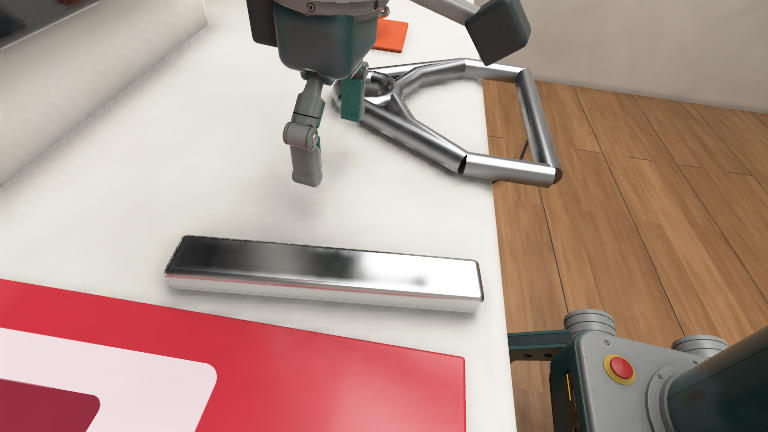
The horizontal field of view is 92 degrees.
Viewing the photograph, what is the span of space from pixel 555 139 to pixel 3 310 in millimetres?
2021

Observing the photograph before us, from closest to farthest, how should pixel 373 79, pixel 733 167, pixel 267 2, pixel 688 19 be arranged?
1. pixel 267 2
2. pixel 373 79
3. pixel 733 167
4. pixel 688 19

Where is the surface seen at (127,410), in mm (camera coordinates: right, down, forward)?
(-115, 88, 168)

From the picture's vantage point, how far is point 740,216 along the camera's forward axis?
1.578m

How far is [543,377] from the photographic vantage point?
103.1 cm

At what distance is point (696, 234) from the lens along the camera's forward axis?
58.20 inches

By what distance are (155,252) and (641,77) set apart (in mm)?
2721

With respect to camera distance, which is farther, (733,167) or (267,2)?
(733,167)

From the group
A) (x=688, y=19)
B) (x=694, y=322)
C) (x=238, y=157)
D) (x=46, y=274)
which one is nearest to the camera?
(x=46, y=274)

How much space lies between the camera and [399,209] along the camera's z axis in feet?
0.903

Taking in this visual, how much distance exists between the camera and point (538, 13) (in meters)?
2.041

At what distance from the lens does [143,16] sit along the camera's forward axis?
361mm

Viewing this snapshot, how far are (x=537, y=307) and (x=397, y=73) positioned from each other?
102.4cm

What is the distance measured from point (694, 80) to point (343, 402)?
2.857m

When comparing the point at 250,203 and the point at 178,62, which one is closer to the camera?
the point at 250,203

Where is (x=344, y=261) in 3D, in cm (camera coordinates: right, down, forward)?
(-2.3, 2.6, 21.7)

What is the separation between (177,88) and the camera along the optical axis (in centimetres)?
36.2

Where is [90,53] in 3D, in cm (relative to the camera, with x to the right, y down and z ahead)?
(-24.4, -13.5, 30.9)

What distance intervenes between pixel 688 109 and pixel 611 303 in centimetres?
172.0

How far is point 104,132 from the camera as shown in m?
0.307

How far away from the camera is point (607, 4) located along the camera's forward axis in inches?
77.45

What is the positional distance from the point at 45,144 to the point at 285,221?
7.86 inches
